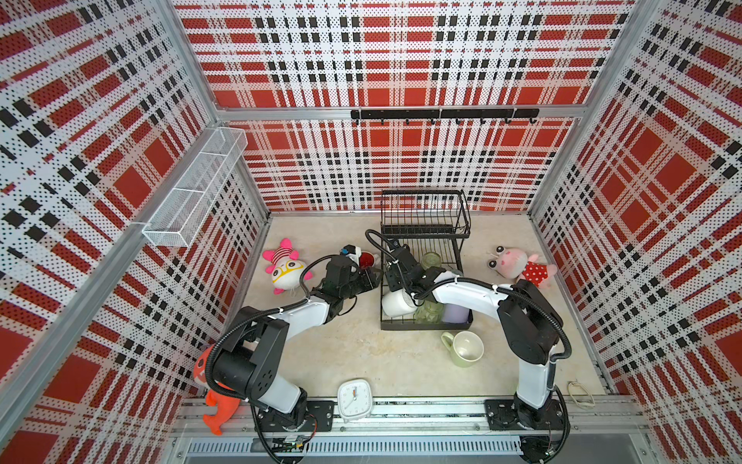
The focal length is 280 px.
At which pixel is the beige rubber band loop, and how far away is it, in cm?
(590, 405), 73.9 cm
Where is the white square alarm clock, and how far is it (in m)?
(354, 397), 0.754 m
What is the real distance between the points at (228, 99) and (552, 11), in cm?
94.9
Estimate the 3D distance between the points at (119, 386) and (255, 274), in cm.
48.7
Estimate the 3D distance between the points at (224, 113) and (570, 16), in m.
1.023
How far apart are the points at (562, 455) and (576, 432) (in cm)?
7.8
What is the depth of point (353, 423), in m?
0.740
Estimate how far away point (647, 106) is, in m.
0.723
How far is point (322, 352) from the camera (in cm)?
86.4
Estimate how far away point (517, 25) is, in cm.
75.0
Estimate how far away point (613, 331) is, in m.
0.845
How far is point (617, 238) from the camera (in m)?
0.822
